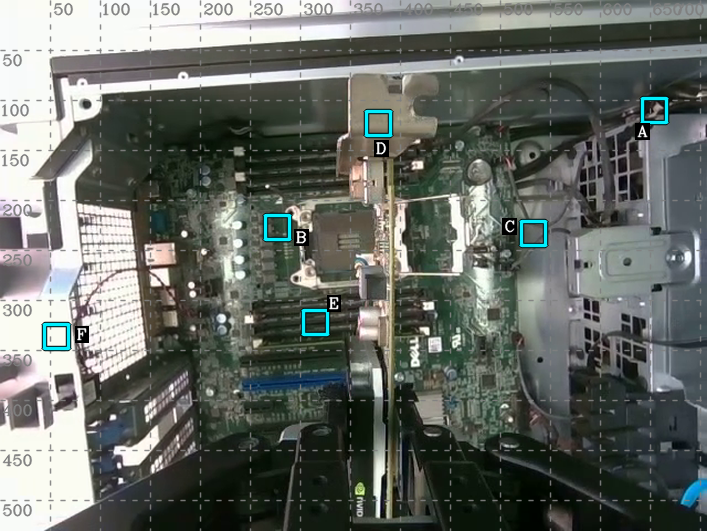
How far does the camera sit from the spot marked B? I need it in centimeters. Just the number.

36.9

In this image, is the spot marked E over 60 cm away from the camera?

no

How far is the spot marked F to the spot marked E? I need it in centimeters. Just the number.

19.4

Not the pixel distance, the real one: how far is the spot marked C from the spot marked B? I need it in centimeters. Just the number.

22.2

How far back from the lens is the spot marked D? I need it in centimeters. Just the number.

12.5

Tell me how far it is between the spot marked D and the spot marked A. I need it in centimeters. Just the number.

32.1

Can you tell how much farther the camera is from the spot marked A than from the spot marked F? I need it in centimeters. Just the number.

11.4

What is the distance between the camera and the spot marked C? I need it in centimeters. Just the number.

38.0

